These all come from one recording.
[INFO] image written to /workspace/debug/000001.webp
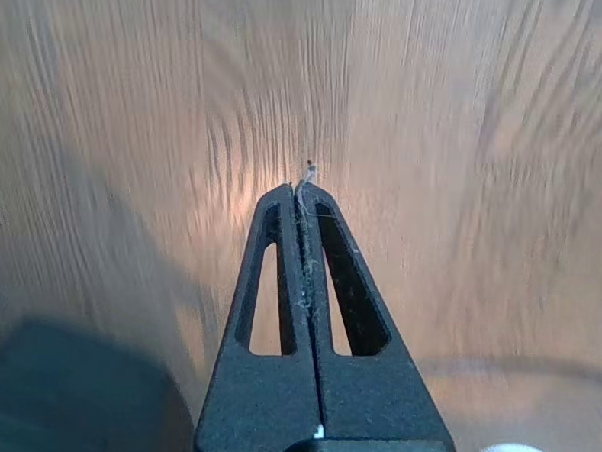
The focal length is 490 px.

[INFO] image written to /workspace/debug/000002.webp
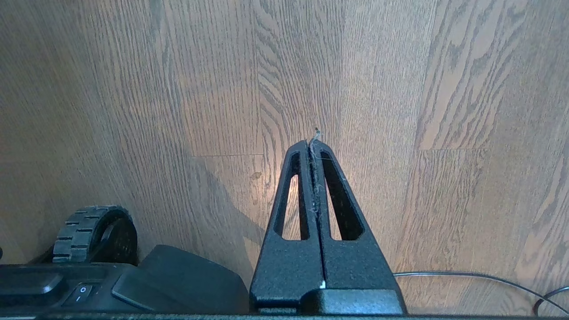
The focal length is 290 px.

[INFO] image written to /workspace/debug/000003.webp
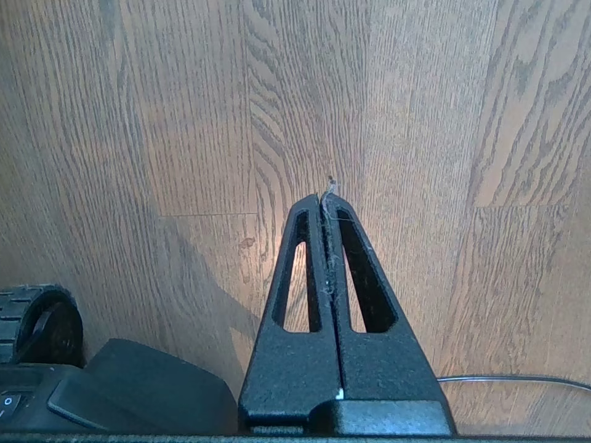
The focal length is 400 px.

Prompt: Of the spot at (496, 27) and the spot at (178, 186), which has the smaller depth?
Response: the spot at (496, 27)

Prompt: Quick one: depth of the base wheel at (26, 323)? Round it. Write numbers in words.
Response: seventeen inches

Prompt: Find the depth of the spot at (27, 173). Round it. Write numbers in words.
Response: eighteen inches

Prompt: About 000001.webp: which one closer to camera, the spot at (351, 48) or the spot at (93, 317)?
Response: the spot at (351, 48)

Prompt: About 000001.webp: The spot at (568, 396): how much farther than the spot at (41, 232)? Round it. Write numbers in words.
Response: six inches

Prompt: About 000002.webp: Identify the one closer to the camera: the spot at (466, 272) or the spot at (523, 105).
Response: the spot at (523, 105)

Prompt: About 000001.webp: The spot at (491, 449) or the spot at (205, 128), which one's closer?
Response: the spot at (205, 128)

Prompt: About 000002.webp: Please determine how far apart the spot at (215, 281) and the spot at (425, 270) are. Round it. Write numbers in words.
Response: sixteen inches

